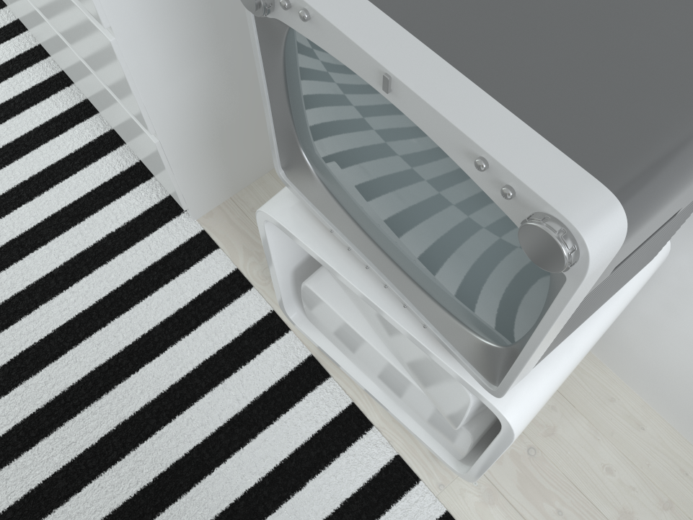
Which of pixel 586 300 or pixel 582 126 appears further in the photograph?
pixel 586 300

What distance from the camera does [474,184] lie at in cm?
53

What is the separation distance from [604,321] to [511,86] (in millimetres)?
443

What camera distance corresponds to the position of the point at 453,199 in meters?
0.56

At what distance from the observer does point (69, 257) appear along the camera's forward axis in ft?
4.56

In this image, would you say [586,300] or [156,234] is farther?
[156,234]

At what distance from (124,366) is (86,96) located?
2.25 ft

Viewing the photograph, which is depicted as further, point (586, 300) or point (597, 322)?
point (597, 322)

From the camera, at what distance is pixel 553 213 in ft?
1.41

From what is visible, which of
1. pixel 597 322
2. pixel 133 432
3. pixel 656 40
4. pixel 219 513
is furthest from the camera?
pixel 133 432

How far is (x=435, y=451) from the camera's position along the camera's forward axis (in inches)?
42.8

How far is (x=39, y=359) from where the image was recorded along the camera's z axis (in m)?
1.28

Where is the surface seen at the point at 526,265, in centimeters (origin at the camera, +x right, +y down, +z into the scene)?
(15, 0, 54)

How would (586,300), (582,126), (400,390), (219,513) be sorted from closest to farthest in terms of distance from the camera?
(582,126)
(586,300)
(400,390)
(219,513)

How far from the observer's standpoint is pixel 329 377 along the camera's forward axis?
1251 mm

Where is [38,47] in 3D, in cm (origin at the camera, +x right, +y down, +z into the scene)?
(-82, -56, 170)

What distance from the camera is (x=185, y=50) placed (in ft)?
3.54

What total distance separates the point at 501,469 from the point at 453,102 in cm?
88

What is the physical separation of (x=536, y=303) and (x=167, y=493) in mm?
855

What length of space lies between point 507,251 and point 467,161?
0.11m

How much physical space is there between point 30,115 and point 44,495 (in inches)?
36.7

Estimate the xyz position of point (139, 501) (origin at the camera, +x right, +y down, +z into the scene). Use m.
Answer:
(-0.37, 0.44, 1.15)

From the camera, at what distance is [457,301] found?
687 mm
